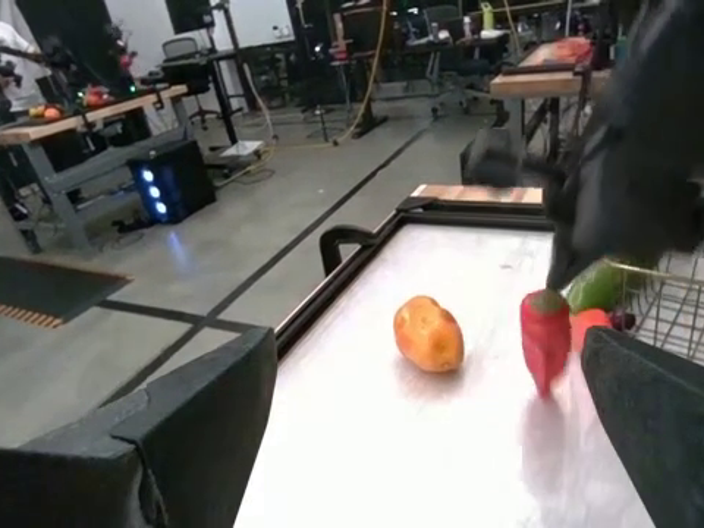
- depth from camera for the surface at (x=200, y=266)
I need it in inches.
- 104.6in
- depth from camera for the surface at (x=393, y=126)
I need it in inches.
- 178.4in
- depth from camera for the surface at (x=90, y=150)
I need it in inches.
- 125.9in
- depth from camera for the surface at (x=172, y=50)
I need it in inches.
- 145.5in
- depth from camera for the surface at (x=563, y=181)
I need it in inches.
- 11.5in
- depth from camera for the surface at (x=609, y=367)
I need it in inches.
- 3.6in
